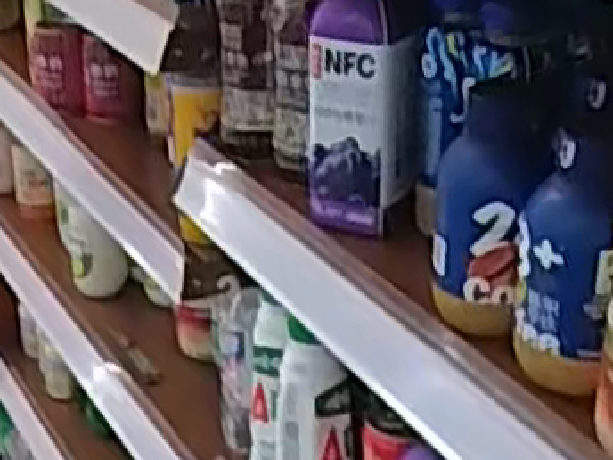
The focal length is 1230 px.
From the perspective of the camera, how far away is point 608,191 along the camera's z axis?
0.600m

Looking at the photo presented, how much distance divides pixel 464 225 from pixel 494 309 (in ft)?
0.164

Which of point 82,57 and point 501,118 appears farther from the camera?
point 82,57

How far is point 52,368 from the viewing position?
2046 mm

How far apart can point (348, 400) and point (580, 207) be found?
0.379m

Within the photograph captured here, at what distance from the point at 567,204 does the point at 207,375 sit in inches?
34.36

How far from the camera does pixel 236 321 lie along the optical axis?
3.872 feet

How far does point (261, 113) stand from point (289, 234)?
0.341 ft

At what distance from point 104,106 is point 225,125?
47.4 cm

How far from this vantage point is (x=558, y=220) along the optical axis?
62.3 centimetres

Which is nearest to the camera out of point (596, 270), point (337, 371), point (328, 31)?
point (596, 270)

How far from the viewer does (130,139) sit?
139.0cm

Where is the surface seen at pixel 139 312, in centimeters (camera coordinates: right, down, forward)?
(-21.7, 10.8, 159.7)

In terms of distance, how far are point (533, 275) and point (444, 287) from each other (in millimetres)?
85

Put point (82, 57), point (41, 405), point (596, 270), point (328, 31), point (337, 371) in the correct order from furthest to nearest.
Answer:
point (41, 405) > point (82, 57) > point (337, 371) > point (328, 31) > point (596, 270)

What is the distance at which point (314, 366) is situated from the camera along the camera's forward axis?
0.953m

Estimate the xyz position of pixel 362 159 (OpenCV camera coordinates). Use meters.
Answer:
(0.038, -0.047, 0.828)

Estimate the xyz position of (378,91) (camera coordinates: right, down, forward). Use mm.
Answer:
(47, -91, 808)

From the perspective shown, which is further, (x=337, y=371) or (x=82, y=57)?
(x=82, y=57)

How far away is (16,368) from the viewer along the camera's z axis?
2150mm

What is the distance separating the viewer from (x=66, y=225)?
1.684m

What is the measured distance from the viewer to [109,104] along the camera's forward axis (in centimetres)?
140.7

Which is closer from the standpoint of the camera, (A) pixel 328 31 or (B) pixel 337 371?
(A) pixel 328 31
